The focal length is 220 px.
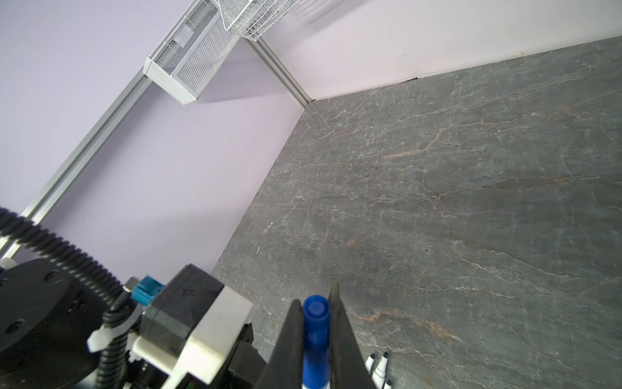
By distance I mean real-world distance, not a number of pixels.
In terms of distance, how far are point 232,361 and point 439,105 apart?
0.46 m

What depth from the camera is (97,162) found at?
1.644 feet

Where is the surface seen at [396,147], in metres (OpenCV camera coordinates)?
(0.156, -0.073, 0.421)

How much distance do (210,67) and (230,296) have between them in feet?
1.66

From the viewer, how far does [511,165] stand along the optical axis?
0.28 metres

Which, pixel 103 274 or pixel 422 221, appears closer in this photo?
pixel 103 274

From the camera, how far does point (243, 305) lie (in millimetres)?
124

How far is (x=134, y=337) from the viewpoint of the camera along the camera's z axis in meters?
0.12

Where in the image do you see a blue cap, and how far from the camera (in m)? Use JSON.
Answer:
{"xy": [316, 331], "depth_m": 0.075}

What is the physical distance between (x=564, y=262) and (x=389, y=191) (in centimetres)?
21.4

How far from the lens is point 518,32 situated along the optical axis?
0.34 metres

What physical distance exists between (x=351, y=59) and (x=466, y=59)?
25.6cm

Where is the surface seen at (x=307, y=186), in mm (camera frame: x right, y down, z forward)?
(-17, -3, 544)

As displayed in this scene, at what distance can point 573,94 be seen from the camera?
0.28 meters

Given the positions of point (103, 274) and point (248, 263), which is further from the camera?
point (248, 263)

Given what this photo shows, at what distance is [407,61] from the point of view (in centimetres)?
48.1

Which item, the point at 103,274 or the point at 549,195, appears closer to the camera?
the point at 103,274

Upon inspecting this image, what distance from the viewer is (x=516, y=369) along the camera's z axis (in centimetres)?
20.2
